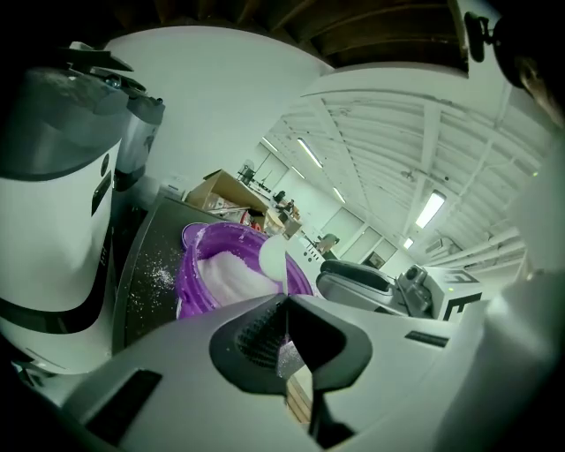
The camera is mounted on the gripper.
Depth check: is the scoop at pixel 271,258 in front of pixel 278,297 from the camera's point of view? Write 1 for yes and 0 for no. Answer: 0
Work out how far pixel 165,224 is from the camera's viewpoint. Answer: 282 mm.
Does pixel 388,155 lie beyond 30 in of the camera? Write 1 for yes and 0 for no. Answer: 1
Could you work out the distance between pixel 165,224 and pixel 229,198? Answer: 752 mm.
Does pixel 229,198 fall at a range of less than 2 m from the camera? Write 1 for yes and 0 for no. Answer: 1
